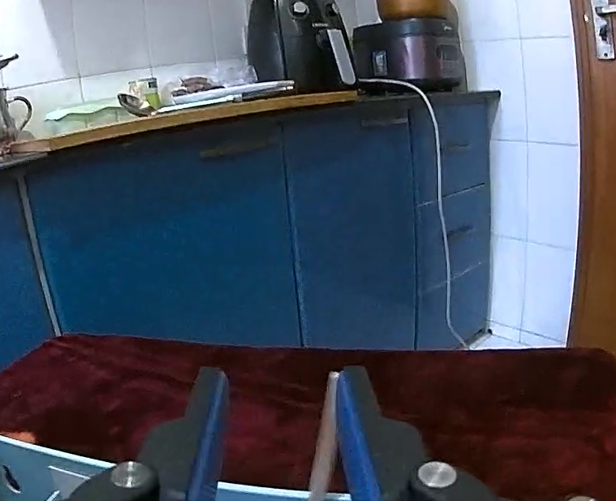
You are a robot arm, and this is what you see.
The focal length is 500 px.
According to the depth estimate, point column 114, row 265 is 728 millimeters from the camera.
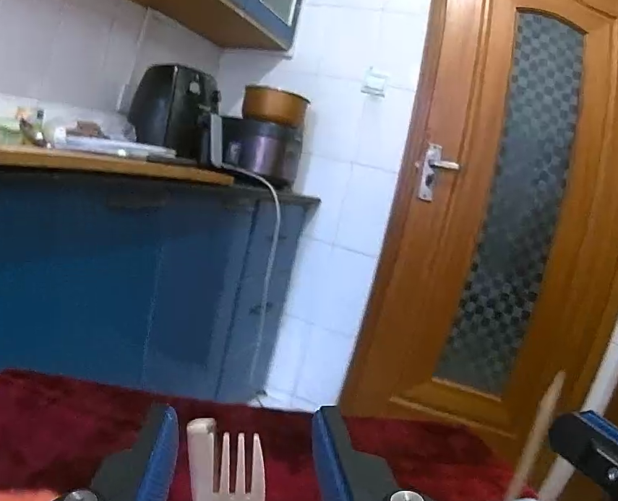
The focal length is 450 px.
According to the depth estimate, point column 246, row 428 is 392 millimeters from the camera.
